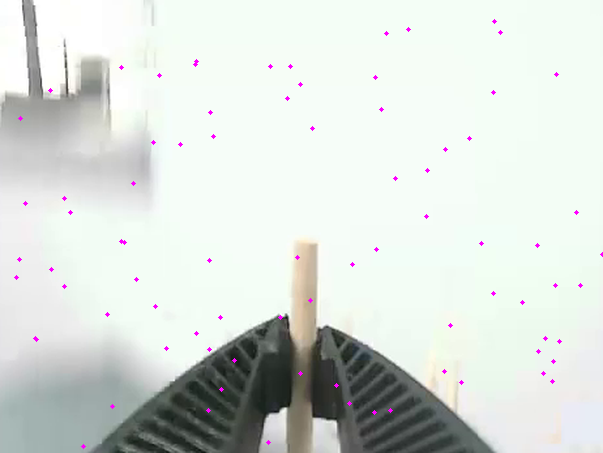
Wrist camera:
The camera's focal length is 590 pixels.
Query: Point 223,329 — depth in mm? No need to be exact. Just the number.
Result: 620
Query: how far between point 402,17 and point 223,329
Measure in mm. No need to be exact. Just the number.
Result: 354
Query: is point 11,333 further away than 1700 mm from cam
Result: No
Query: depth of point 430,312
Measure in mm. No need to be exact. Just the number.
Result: 486
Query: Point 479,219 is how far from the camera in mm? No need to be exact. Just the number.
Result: 451
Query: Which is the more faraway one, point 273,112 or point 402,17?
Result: point 273,112
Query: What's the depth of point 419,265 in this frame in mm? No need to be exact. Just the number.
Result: 485
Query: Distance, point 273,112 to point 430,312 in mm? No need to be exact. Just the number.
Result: 231
